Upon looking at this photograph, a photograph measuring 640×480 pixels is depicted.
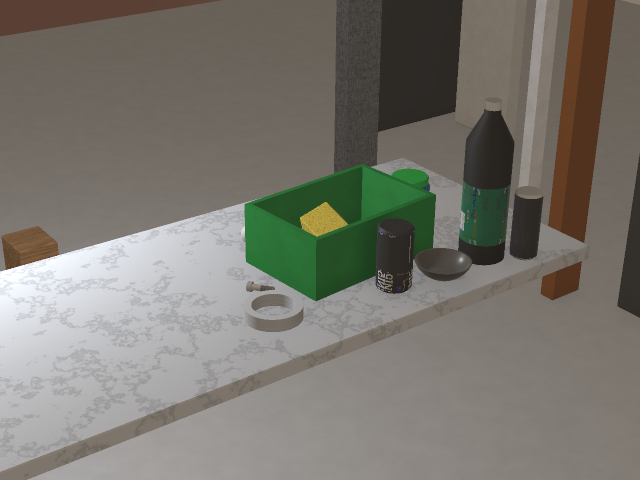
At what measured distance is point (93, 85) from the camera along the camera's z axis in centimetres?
534.4

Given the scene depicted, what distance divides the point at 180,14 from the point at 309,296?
4.93 m

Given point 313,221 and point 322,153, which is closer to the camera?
point 313,221

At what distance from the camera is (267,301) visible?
1.90 metres

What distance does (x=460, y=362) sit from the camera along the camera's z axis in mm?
3122

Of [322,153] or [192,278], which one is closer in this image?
[192,278]

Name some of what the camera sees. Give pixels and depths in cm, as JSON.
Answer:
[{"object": "can", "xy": [526, 222], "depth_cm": 203.0}, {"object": "bowl", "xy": [443, 263], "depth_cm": 204.0}]

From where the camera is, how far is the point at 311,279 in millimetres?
1911

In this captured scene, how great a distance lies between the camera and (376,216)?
1.96 metres

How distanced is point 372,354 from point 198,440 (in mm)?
621

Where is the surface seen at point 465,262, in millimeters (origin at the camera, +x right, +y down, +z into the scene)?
(269, 42, 2016)

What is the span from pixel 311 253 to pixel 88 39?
4.52 metres

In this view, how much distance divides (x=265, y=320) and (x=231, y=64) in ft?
13.16

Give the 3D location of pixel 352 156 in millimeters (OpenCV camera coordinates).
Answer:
(116, -299, 3899)

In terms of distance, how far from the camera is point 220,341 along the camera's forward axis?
5.900 ft

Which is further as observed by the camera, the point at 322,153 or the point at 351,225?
the point at 322,153

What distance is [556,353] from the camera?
316.9cm

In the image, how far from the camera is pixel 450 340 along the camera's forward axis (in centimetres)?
322.9
